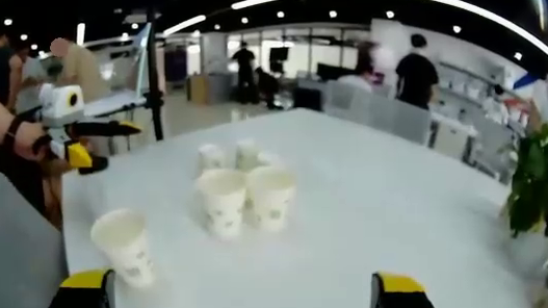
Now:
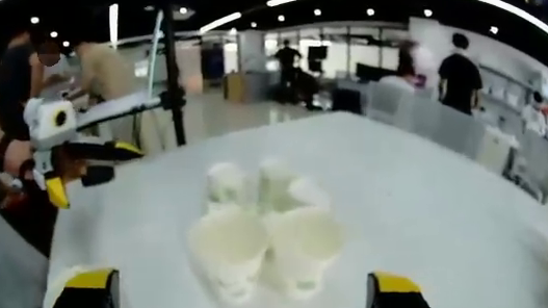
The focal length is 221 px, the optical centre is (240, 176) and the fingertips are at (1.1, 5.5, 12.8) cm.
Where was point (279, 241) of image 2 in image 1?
[255, 191]
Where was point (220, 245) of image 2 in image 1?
[217, 188]
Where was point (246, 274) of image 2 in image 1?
[236, 207]
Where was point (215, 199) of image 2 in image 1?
[206, 167]
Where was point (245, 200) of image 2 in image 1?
[226, 167]
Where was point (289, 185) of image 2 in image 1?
[260, 155]
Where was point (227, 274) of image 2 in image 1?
[223, 205]
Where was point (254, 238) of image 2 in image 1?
[238, 184]
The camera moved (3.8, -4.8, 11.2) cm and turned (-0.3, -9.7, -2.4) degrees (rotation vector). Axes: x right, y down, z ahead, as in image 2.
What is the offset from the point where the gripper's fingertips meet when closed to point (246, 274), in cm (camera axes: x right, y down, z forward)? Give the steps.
Same point in image 1: (236, 207)
Lens distortion: too large to triangulate
Depth ~ 18.5 cm
Right of the camera ~ 0.6 cm
Down from the camera ~ 8.8 cm
From the fingertips = (right, down, depth) - fingertips = (0.6, 8.8, 18.5) - (1.1, 5.5, 12.8) = (-0.5, 3.3, 5.7) cm
Would closing now pinch that exact spot? no
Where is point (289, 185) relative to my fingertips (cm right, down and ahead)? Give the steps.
Same point in image 1: (260, 155)
Lens distortion: small
Corrected for the turn = (260, 155) rotated by (0.3, 9.7, 2.4) degrees = (300, 155)
Shift in y = 155 - 185 = -30 px
Pixels from centre = 155 - 176 = -21 px
Depth = (focal length * move down - pixels from centre * move ahead) / shift = (221 * (-4.8) - (-21) * 11.2) / (-30) = (-1060.8 - (-235.2)) / (-30) = -825.6 / (-30) = 27.5 cm
Right of the camera = (x - centre x) * depth / focal length = (289 - 240) * 27.5 / 221 = 6.1 cm
Down from the camera = (y - centre y) * depth / focal length = (185 - 176) * 27.5 / 221 = 1.1 cm
From the fingertips = (right, down, depth) - fingertips = (6.1, 1.1, 27.5) - (1.1, 5.5, 12.8) = (5.0, -4.4, 14.7) cm
Would closing now pinch that exact spot? no
